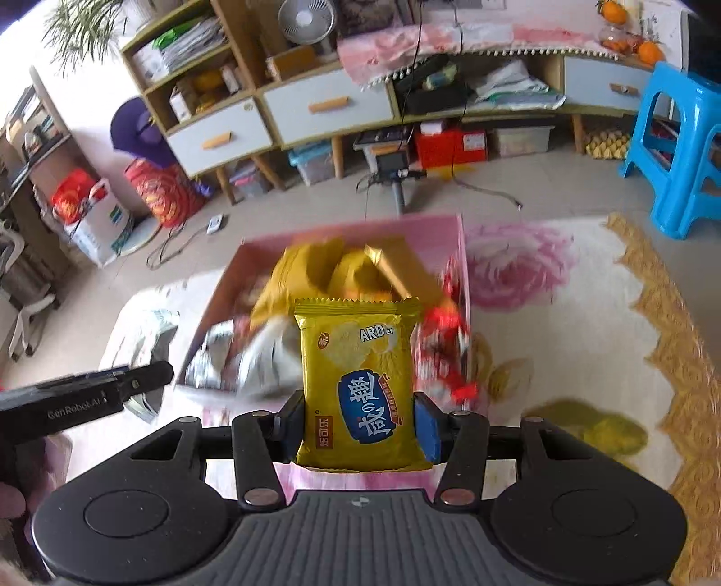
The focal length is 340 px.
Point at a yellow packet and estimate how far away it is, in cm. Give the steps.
Position in the image: (356, 345)
Edges: (361, 301), (363, 471)
Size in pixels = √((363 - 361)² + (471 - 301)²) = 170 px
True size ≈ 6.9 cm
Depth = focal length × true size / size in pixels = 340 × 6.9 / 170 = 13.8 cm
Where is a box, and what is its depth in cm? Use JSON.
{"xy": [512, 141], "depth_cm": 91.4}
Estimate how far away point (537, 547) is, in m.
0.038
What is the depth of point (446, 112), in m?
0.844
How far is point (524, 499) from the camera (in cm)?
5.1
